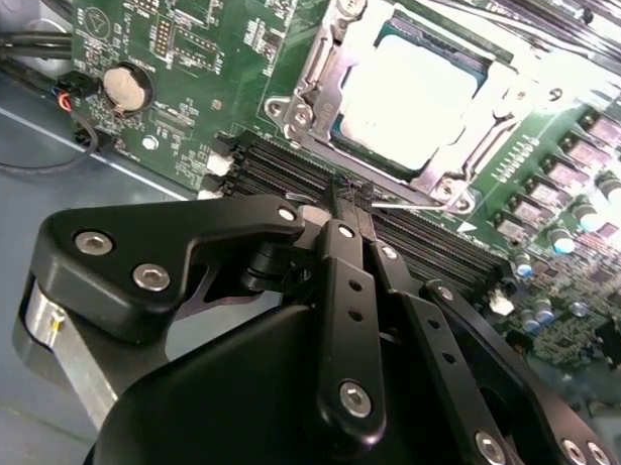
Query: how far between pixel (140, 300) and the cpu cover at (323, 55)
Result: 12.0 cm
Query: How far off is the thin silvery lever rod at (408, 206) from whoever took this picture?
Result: 18.3 cm
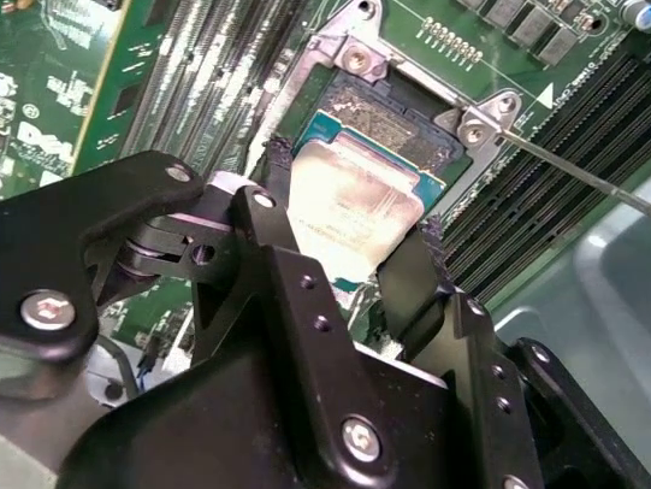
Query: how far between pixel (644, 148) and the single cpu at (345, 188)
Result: 10.6 cm
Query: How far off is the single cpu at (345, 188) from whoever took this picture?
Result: 14.2 cm
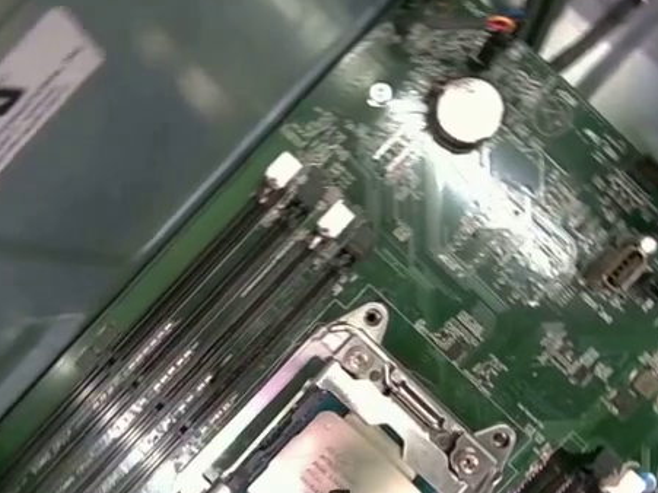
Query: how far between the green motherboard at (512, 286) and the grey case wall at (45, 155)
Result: 14.4 cm
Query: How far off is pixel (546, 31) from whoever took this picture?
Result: 20.3 cm
